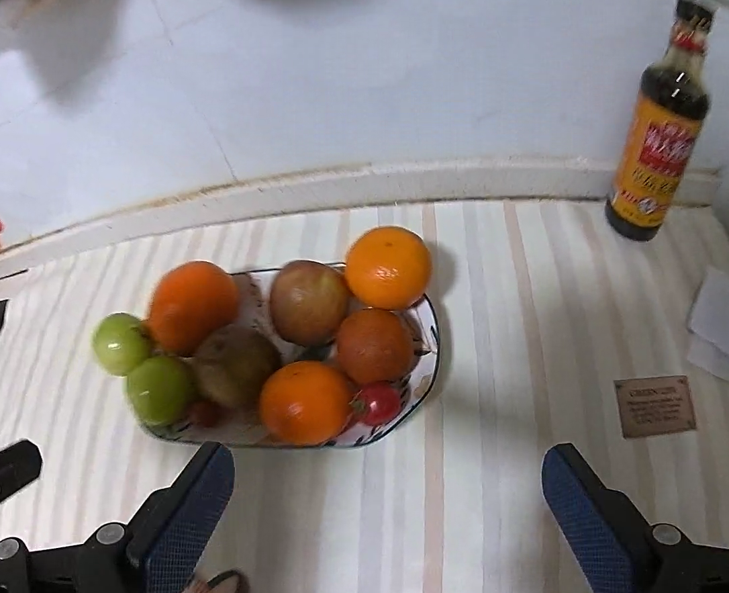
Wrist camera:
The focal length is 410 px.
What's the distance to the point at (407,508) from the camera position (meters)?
0.25 meters.
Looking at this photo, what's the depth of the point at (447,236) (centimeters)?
38 centimeters.
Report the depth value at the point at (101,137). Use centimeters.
35 centimeters.
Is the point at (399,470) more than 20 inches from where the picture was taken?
No.
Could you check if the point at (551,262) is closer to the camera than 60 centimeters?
Yes.
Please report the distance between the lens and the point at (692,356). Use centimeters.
26 centimeters.
